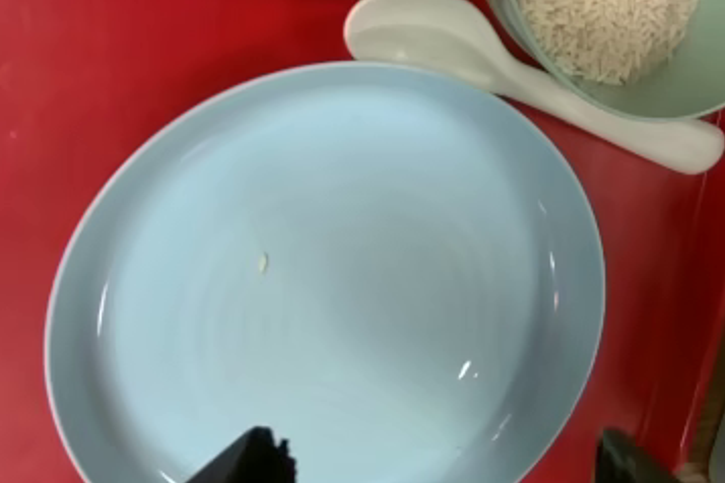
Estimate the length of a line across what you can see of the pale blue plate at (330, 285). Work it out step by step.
Actual span ≈ 18.1 cm
Edge pixels: (76, 230), (577, 397)
Span in the image = √((577 − 76)² + (397 − 230)²) = 528 px
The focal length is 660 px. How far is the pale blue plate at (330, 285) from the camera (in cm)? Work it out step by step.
Depth = focal length × actual span / span in the image = 660 × 18.1 / 528 = 22.6 cm
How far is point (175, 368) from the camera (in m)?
0.214
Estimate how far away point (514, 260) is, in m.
0.246
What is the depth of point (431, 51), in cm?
20.4
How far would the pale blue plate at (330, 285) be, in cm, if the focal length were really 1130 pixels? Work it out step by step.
Depth = focal length × actual span / span in the image = 1130 × 18.1 / 528 = 38.7 cm
